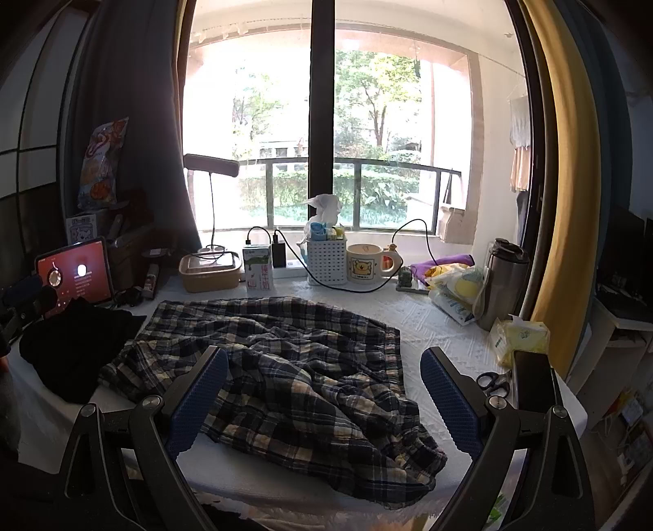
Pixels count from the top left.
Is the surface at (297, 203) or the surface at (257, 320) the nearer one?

surface at (257, 320)

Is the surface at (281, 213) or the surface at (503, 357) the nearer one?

surface at (503, 357)

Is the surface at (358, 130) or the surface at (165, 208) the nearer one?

surface at (165, 208)

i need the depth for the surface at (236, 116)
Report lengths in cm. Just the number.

163

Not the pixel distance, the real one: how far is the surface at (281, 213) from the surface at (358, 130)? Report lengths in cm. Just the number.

98

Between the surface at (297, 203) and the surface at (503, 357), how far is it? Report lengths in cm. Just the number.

193

